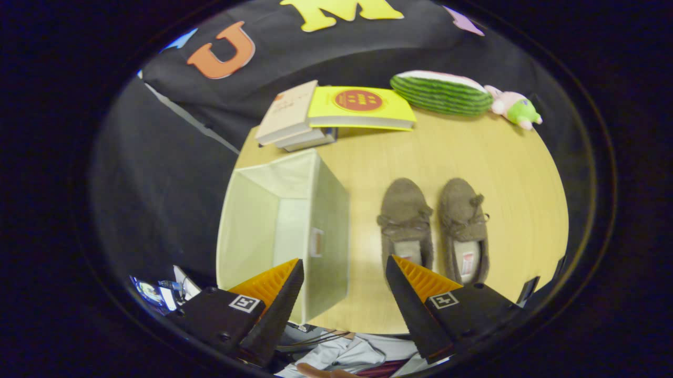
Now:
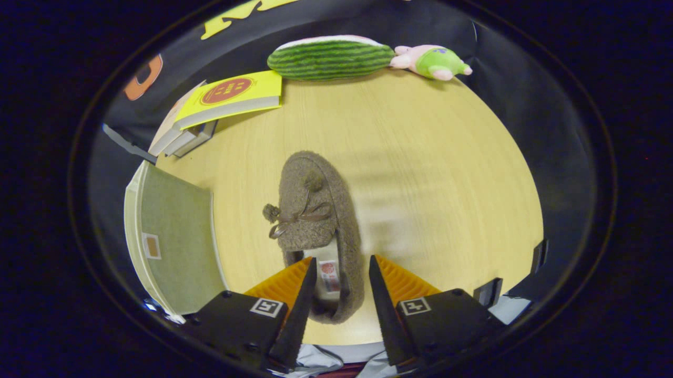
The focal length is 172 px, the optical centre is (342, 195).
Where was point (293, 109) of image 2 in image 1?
[420, 134]
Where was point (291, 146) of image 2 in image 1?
[431, 169]
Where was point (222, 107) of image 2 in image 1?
[363, 117]
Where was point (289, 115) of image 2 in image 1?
[418, 139]
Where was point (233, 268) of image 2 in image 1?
[367, 265]
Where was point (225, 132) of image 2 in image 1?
[353, 140]
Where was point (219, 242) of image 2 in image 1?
[354, 241]
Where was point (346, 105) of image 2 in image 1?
[465, 142]
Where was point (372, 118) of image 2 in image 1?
[483, 158]
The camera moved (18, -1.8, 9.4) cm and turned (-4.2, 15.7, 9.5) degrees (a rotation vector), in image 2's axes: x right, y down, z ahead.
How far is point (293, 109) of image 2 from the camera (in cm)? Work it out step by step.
Match in image 1: (420, 134)
Lens distortion: too large to triangulate
Estimated depth ≈ 32.9 cm
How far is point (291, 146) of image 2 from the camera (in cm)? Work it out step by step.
Match in image 1: (431, 169)
Lens distortion: too large to triangulate
Estimated depth ≈ 29.5 cm
